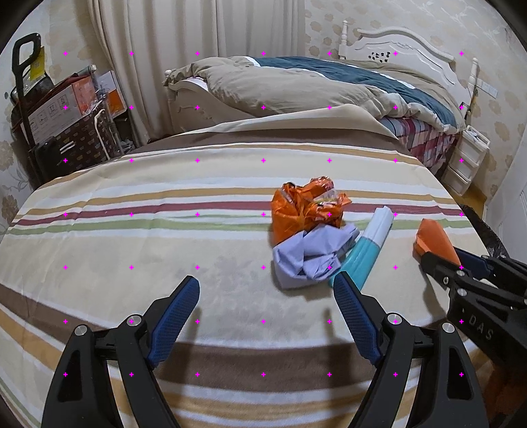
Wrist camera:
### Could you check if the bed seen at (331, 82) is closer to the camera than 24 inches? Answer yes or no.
yes

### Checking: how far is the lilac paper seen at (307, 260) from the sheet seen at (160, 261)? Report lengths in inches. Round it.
4

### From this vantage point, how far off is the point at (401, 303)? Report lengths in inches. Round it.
5

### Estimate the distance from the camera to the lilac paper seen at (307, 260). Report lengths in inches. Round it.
5

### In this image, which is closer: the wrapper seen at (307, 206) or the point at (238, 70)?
wrapper seen at (307, 206)

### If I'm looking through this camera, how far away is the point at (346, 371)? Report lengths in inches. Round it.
4

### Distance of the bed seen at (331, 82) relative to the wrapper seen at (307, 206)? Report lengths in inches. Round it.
15

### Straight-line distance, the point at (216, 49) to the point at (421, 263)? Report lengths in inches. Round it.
76

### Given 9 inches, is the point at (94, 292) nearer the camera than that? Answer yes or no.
yes

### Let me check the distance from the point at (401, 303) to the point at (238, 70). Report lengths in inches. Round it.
27

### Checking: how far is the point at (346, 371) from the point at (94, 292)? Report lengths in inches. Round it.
8

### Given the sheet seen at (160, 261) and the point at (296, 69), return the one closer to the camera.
sheet seen at (160, 261)

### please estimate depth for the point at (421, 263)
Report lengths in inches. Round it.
5

